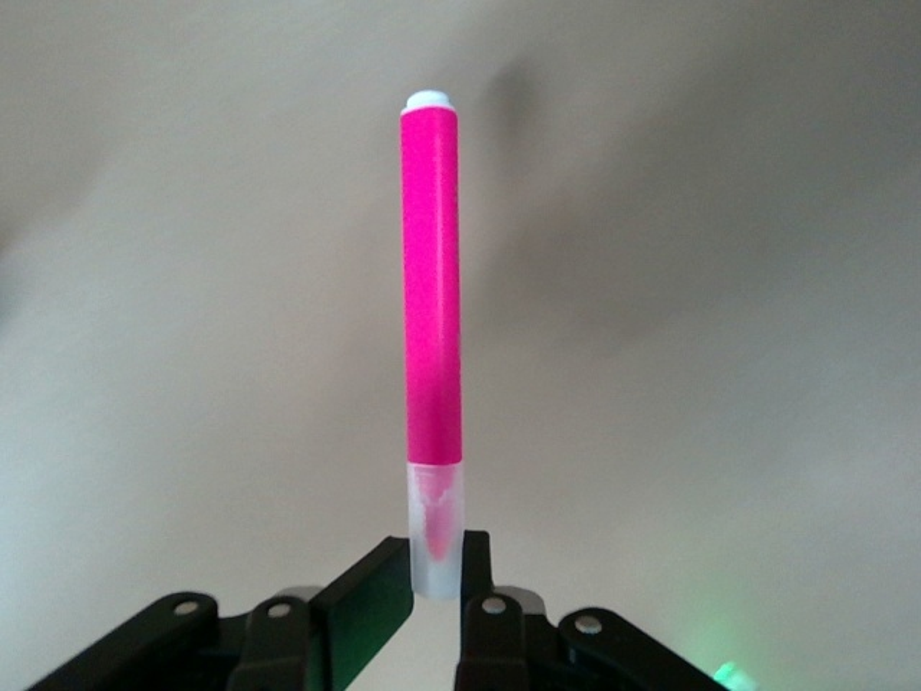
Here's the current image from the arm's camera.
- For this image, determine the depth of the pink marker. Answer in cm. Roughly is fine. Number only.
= 13
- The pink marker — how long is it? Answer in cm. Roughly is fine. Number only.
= 13
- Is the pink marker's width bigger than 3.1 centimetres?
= No.
